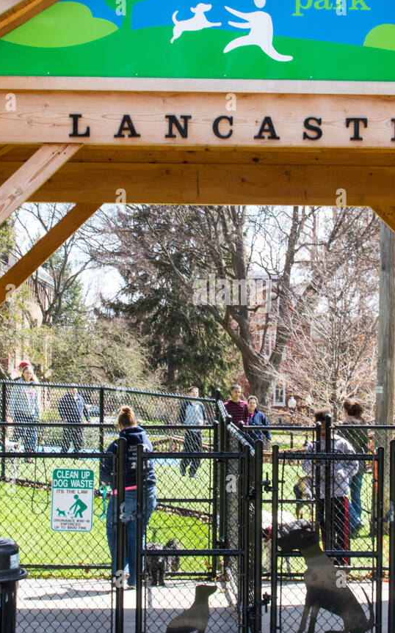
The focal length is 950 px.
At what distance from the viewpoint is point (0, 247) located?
28950 mm

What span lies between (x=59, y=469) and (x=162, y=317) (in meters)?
26.6

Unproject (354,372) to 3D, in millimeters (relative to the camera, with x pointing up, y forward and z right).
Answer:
(-1319, 22319, 3705)

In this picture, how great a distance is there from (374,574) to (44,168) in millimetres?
4185

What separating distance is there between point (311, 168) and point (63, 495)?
4.32 metres

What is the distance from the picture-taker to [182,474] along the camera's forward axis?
1090 centimetres

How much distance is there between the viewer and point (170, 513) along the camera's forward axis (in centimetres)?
1286

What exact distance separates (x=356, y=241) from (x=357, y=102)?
19.1 metres

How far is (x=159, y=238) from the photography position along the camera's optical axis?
1217 inches

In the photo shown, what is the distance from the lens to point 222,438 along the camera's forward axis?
9.58 metres

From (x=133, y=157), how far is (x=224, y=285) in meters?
21.1

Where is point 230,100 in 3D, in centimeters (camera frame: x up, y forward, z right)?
(160, 705, 25)

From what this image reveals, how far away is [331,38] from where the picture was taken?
7041mm

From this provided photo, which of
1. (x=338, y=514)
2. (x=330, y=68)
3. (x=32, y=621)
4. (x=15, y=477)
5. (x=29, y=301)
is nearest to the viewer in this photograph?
(x=330, y=68)

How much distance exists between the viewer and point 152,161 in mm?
9511

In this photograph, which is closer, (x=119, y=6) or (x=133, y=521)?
(x=119, y=6)

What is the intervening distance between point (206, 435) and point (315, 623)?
13113 mm

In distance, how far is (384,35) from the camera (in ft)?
23.2

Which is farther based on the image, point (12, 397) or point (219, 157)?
point (12, 397)

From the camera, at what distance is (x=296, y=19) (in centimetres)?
703

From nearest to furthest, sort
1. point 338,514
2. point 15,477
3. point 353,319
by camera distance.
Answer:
point 338,514 < point 15,477 < point 353,319

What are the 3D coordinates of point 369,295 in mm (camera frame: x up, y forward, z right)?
(553, 24503, 4466)

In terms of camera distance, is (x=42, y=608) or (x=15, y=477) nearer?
(x=42, y=608)
